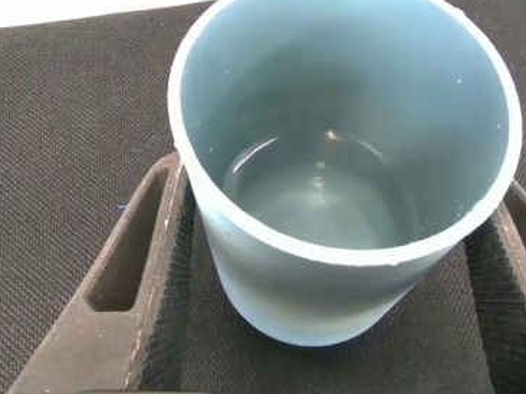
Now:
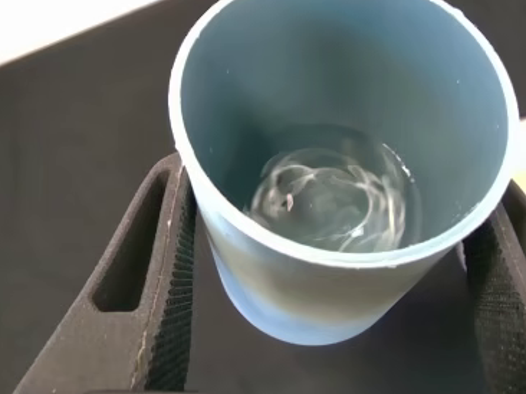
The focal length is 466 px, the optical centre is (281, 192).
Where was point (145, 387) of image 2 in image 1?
on the gripper
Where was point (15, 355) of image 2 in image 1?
out of view
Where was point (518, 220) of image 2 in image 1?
on the gripper
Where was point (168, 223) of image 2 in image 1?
on the gripper
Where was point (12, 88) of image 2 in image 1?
out of view
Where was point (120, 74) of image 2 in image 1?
out of view
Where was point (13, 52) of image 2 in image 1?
out of view
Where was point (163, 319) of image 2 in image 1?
on the gripper
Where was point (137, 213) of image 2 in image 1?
on the gripper
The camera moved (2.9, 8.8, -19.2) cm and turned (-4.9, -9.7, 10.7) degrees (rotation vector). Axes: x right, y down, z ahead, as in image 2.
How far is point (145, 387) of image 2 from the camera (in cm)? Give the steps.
Same point in image 1: it moves with the camera, so can't triangulate
Depth by eye: about 7.1 cm
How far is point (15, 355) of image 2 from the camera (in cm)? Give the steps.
Same point in image 1: out of view, so can't triangulate
Depth by eye: about 33.0 cm
